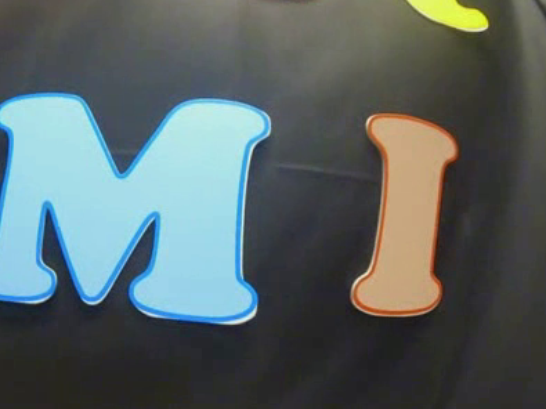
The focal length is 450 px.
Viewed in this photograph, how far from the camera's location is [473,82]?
0.647 m

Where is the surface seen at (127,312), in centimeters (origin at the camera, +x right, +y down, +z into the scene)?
(-16.3, 13.8, 46.1)

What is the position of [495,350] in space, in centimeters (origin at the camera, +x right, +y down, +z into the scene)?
(35.5, 21.9, 57.9)

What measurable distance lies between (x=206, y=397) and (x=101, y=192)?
0.303 m

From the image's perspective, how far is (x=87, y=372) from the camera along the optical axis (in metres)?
0.441

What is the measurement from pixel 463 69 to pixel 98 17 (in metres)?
0.553

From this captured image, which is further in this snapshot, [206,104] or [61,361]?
[206,104]

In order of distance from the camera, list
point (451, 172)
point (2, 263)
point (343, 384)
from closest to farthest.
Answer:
1. point (2, 263)
2. point (343, 384)
3. point (451, 172)

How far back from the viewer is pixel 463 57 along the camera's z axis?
2.148 feet

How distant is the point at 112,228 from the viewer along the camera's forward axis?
1.536 ft

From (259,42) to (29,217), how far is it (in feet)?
1.305

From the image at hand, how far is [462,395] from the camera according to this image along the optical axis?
1.847ft

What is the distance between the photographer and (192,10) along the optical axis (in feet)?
1.859

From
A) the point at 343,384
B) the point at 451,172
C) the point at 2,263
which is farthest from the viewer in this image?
the point at 451,172

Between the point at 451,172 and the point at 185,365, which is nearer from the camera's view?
the point at 185,365

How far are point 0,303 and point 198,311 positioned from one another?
239mm

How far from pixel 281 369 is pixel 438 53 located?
0.591 meters

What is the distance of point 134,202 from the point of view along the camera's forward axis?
47.9cm

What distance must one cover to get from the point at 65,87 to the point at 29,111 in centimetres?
5.7

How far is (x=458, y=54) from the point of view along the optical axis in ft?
2.142

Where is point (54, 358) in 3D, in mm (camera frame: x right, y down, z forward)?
(-252, 201, 435)

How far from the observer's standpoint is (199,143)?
51.0 centimetres
